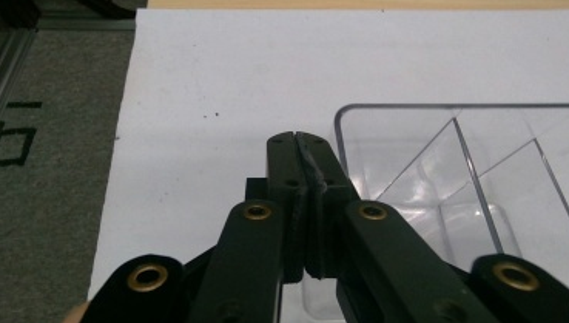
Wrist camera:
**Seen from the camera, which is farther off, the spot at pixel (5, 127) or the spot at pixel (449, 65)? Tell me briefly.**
The spot at pixel (5, 127), I'd say.

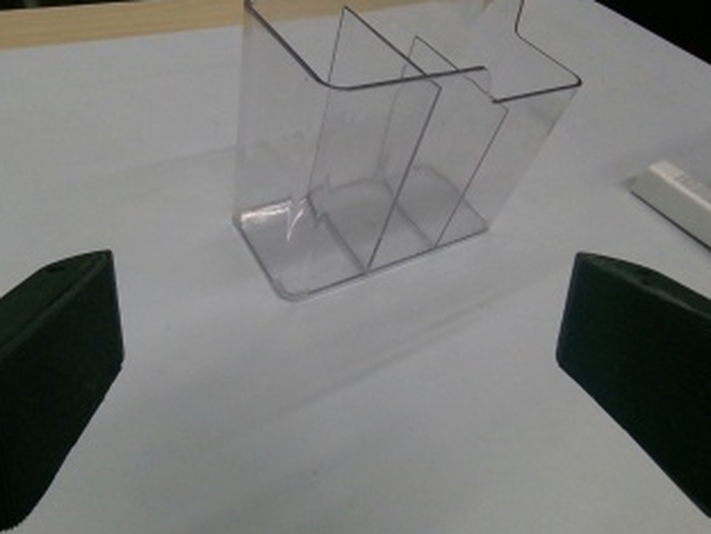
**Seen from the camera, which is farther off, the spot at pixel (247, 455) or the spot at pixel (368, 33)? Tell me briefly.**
The spot at pixel (368, 33), I'd say.

